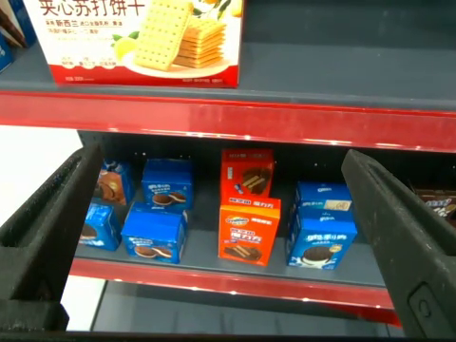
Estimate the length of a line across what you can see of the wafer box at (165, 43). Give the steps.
Actual size: about 20.2 cm
Edges: (41, 43), (239, 43)
Size in the image = 239 - 41 = 198 px
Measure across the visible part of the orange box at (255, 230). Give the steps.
Actual size: about 11.3 cm
Edges: (220, 227), (276, 232)
Size in the image = sqrt((276 - 220)^2 + (232 - 227)^2) = 56 px
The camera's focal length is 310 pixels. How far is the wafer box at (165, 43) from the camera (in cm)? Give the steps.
Depth = focal length * actual size / size in the image = 310 * 20.2 / 198 = 31.6 cm
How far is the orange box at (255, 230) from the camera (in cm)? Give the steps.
Depth = focal length * actual size / size in the image = 310 * 11.3 / 56 = 62.6 cm
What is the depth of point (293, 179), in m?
0.81
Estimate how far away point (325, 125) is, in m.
0.33
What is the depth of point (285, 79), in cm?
34.9
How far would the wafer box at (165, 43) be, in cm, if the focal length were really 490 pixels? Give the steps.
Depth = focal length * actual size / size in the image = 490 * 20.2 / 198 = 50.0 cm
